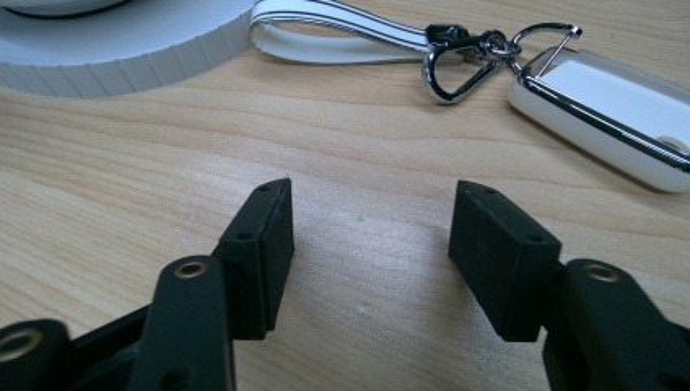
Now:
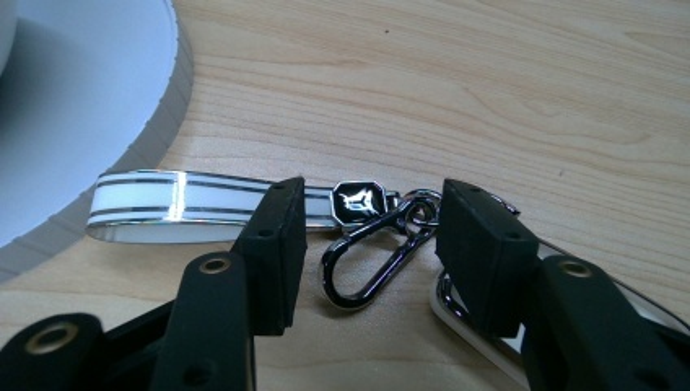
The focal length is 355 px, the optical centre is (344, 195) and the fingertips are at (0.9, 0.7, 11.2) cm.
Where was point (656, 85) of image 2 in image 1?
out of view
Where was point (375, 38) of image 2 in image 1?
out of view
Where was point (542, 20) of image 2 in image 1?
out of view
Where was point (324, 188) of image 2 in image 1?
[419, 29]
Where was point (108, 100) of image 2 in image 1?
out of view
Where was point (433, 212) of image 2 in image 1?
[506, 43]
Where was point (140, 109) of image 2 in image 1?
out of view
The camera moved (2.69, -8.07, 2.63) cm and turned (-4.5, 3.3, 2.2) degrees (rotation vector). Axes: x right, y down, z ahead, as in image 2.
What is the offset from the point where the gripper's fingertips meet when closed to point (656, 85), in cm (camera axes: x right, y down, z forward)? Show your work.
In image 1: out of view, so can't triangulate
Depth: about 15.6 cm
Right of the camera: about 13.9 cm
Down from the camera: about -4.9 cm
From the fingertips = (right, down, depth) - fingertips = (13.9, -4.9, 15.6) - (0.9, 0.7, 11.2) = (13.0, -5.6, 4.4) cm
If I closed now, would that point be between the fingertips? no
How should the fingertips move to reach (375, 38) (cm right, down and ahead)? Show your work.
In image 1: out of view, so can't triangulate
Depth: about 16.1 cm
Right of the camera = (x - centre x) * depth / focal length = (375 - 344) * 16.1 / 355 = 1.4 cm
Down from the camera = (y - centre y) * depth / focal length = (38 - 195) * 16.1 / 355 = -7.1 cm
From the fingertips = (right, down, depth) - fingertips = (1.4, -7.1, 16.1) - (0.9, 0.7, 11.2) = (0.5, -7.8, 4.9) cm
If I closed now, would that point be between the fingertips? no
